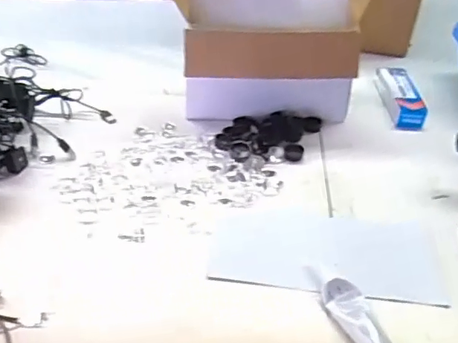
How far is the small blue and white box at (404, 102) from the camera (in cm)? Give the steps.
Endpoints: (387, 67), (417, 131)
True size ≈ 11.3 cm
Size in pixels = √((417 − 387)² + (131 − 67)²) = 71 px
Focal length ≈ 500 px
Depth = focal length × true size ÷ size in pixels = 500 × 11.3 ÷ 71 = 79.6 cm
